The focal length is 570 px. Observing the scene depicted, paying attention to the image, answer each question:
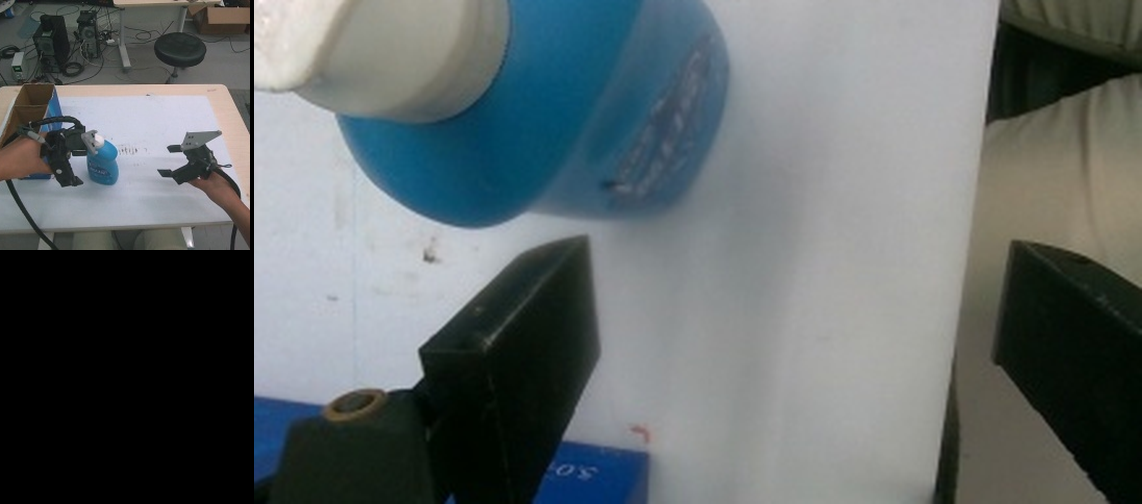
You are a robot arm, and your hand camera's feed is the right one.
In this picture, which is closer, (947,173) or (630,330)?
(947,173)

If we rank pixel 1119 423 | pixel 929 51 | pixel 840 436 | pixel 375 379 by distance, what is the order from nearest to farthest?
pixel 1119 423
pixel 929 51
pixel 840 436
pixel 375 379

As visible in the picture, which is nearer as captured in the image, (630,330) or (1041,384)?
(1041,384)

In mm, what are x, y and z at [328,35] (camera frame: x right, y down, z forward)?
(-47, -28, 75)

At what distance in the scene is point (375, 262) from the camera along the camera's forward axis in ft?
0.964

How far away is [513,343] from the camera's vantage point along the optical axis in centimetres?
7.5

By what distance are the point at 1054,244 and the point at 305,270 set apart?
0.433 m

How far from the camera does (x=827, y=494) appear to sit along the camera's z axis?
0.275 meters

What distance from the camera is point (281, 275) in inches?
11.90

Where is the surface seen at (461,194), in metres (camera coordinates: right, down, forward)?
(-0.045, -0.011, 0.112)

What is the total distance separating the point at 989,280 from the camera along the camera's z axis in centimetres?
37.4

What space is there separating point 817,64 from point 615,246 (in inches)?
4.95

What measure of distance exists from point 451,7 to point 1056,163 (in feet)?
1.278

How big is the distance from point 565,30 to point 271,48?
0.044 metres

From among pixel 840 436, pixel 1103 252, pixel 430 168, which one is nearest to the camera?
pixel 430 168

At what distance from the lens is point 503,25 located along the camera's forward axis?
0.313 feet

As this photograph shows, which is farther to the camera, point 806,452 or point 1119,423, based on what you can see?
point 806,452

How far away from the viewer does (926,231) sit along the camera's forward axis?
0.831ft

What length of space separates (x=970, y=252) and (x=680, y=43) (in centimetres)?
28.7

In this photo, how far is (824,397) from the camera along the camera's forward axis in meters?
0.269

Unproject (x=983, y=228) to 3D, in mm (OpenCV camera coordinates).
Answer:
(194, -16, 369)

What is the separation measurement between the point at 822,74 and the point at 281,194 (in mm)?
272

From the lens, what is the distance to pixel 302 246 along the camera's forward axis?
0.299m
